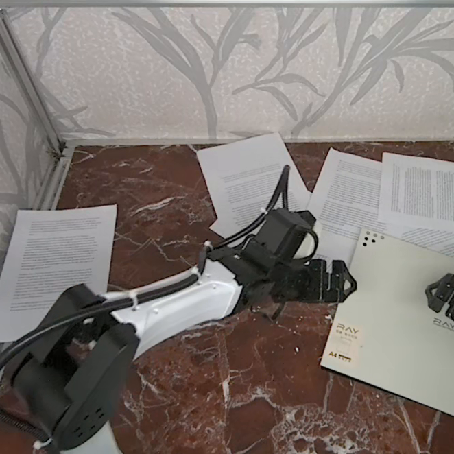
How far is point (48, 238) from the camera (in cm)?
107.0
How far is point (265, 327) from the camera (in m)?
0.942
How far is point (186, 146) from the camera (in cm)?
123.5
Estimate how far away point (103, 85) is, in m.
1.145
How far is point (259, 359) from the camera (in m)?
0.902
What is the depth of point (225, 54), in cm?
109.4
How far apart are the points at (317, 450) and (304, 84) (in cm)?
74.3
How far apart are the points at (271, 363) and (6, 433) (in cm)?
44.8
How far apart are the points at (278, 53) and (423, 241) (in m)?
0.508
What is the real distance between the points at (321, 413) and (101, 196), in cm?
65.9
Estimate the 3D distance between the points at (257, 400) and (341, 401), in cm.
14.3
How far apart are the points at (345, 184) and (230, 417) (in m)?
0.561
